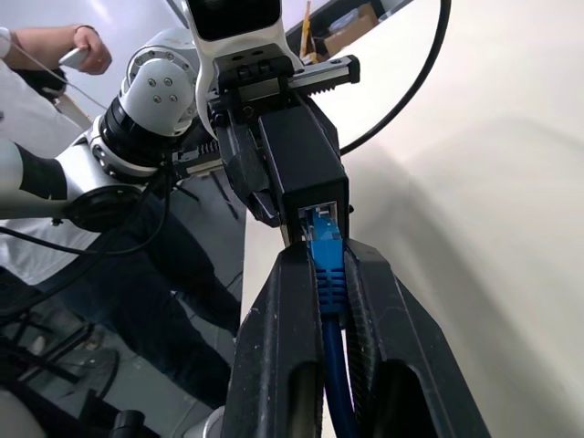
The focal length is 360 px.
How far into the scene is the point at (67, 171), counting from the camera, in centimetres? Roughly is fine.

The point at (67, 171) lies at roughly 29 cm from the camera.

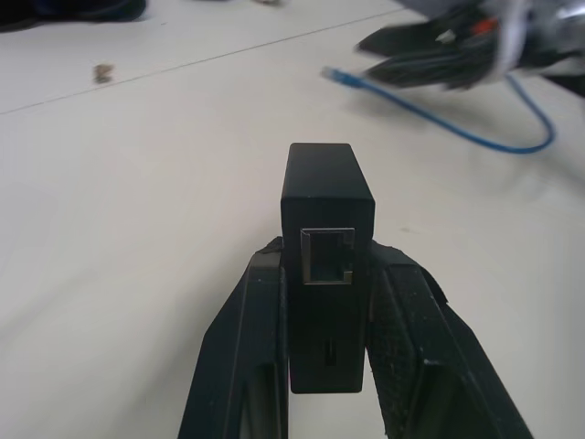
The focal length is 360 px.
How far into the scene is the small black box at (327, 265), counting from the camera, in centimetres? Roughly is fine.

The small black box at (327, 265) lies at roughly 8 cm from the camera.

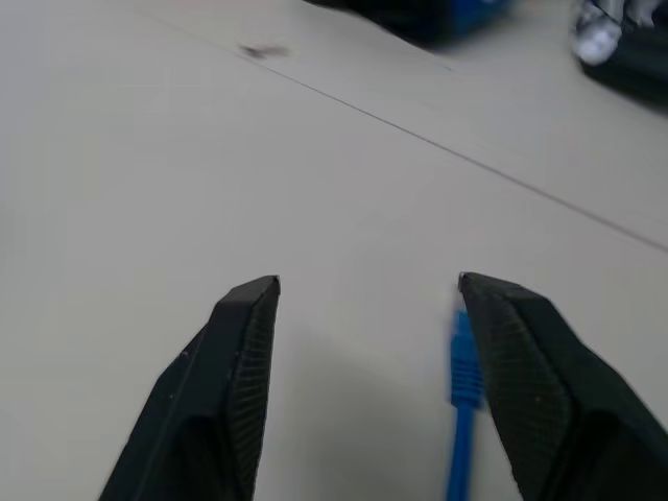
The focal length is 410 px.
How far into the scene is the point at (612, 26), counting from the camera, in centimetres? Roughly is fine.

The point at (612, 26) lies at roughly 24 cm from the camera.

